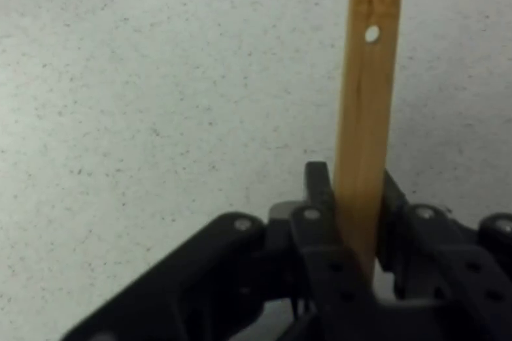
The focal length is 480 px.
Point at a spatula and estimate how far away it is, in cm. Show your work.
Pixel: (369, 92)
Edges: (337, 123), (388, 128)
Size in pixels = sqrt((388 - 337)^2 + (128 - 123)^2) = 51 px
Physical size: about 1.4 cm
Depth = focal length * physical size / size in pixels = 480 * 1.4 / 51 = 13.2 cm
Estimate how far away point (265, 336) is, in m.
0.305
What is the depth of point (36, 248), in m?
0.281
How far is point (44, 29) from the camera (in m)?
0.275
